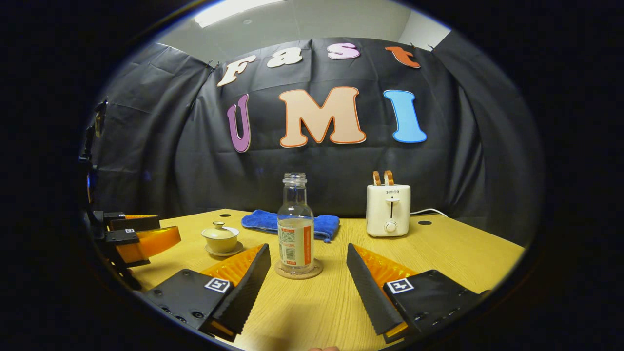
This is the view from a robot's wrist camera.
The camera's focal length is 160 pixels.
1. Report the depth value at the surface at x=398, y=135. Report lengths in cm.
approximately 56.8 centimeters
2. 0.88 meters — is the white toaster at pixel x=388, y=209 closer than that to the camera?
yes
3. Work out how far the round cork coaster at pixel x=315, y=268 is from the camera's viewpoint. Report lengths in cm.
approximately 25.7 centimeters
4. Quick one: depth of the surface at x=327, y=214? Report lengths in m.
approximately 0.665 meters
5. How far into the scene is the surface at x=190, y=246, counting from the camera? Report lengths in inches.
approximately 10.9 inches
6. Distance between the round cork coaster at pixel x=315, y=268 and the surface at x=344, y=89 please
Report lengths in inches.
approximately 30.7 inches
